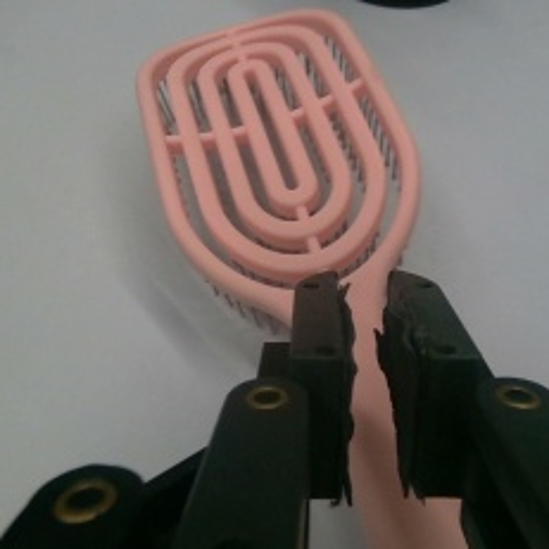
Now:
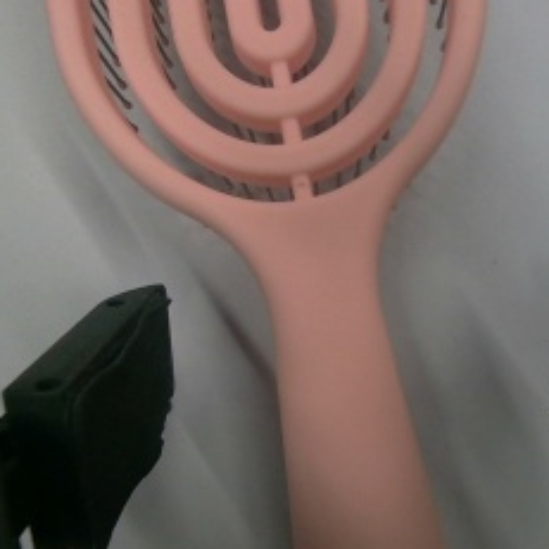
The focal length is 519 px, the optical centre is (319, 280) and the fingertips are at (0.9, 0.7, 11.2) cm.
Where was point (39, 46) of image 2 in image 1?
[128, 226]
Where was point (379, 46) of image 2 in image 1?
[358, 195]
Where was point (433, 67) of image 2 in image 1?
[394, 201]
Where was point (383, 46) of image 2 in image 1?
[361, 194]
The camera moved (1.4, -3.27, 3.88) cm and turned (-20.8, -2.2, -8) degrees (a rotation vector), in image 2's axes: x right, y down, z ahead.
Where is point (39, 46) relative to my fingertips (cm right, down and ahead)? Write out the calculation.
Same point in image 1: (128, 226)
Lens distortion: small
Without the rotation = (128, 226) rotated by (20.8, 2.2, 8) degrees = (153, -8)
Shift in x = 153 - 39 = 114 px
Pixels from centre = 153 - 319 = -166 px
Depth = (focal length · move right - pixels from centre · move ahead) / shift = (519 · 1.4 - (-166) · 3.88) / 114 = (726.6 - (-644.08)) / 114 = 1370.68 / 114 = 12.0 cm
Right of the camera ≈ -6.6 cm
Down from the camera ≈ -5.5 cm
Offset = (right, down, depth) - fingertips = (-6.6, -5.5, 12.0) - (0.9, 0.7, 11.2) = (-7.5, -6.2, 0.8) cm
Between the fingers? no
